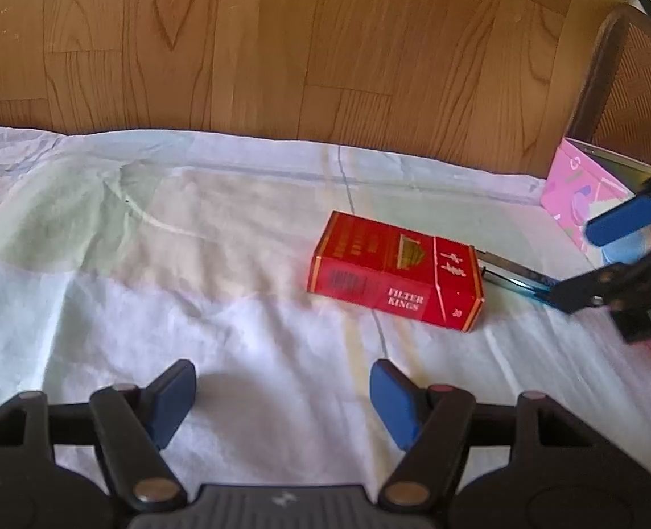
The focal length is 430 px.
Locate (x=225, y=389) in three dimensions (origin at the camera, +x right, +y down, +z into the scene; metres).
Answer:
(-0.038, 0.048, 0.156)

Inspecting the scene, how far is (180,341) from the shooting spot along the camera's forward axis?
171 mm

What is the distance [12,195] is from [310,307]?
0.747ft

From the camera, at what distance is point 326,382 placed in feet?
0.548

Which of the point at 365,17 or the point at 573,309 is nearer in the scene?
the point at 573,309

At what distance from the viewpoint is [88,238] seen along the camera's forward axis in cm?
21.5

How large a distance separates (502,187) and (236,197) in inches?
10.37

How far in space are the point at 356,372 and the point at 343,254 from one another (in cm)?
6.2

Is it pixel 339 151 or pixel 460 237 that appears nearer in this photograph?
pixel 460 237

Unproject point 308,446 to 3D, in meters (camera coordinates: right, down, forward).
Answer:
(-0.005, 0.064, 0.141)

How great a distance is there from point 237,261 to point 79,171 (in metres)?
0.156

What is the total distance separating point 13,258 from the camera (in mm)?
184

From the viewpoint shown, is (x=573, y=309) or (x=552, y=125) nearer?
(x=573, y=309)

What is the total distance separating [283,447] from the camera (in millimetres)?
139

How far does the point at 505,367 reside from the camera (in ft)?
0.621

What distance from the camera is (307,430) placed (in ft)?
0.481

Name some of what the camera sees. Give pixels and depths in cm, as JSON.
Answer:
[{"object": "wood-grain headboard", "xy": [280, 17], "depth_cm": 33.2}, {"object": "lighter", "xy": [514, 276], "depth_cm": 24.5}, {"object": "red cigarette pack", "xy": [397, 271], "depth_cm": 20.5}, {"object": "pale bedsheet", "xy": [64, 256], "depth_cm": 19.8}]

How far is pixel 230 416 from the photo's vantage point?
0.477ft
